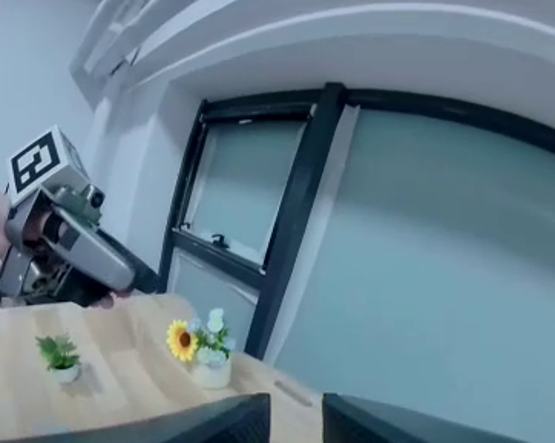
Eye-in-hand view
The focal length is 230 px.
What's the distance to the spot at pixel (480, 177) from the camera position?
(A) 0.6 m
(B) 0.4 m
(A)
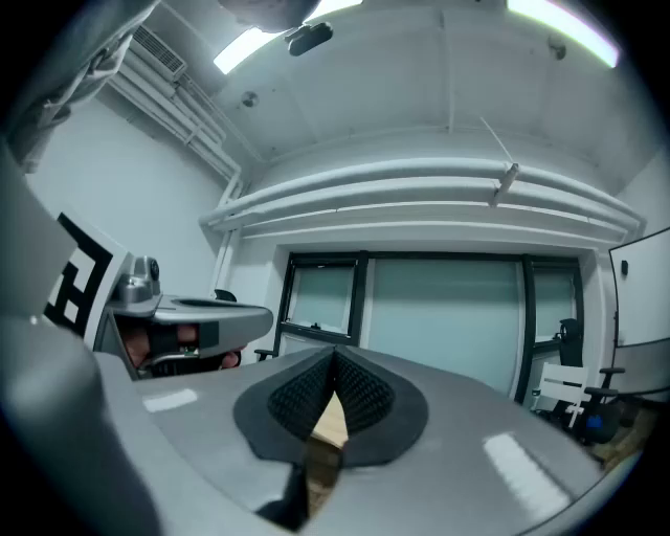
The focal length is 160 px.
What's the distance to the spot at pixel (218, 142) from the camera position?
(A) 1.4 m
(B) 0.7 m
(A)
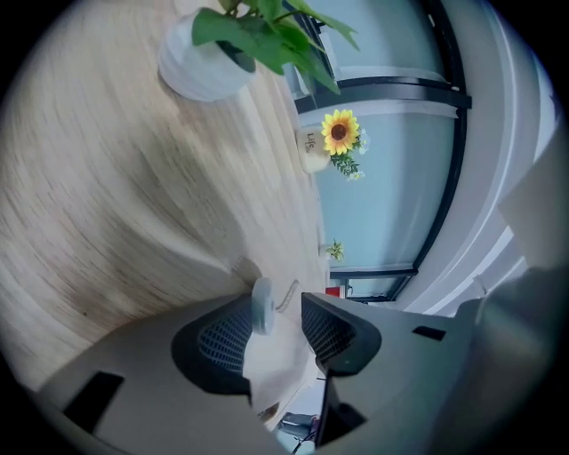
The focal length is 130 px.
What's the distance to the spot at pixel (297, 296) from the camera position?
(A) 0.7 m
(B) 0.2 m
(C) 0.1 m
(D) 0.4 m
(B)
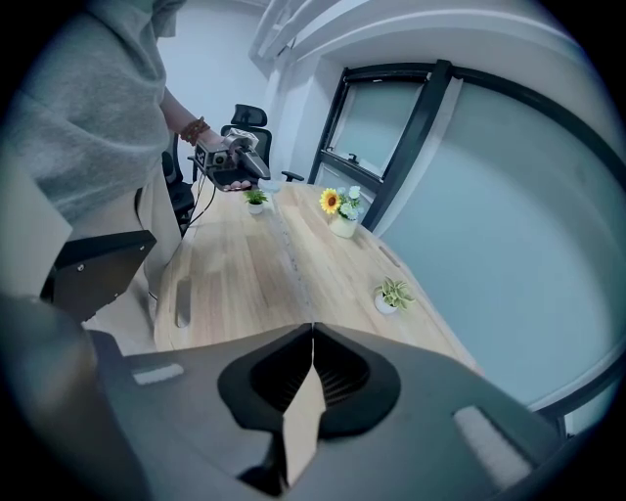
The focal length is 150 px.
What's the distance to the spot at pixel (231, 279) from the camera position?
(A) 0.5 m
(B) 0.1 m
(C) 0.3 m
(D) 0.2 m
(C)
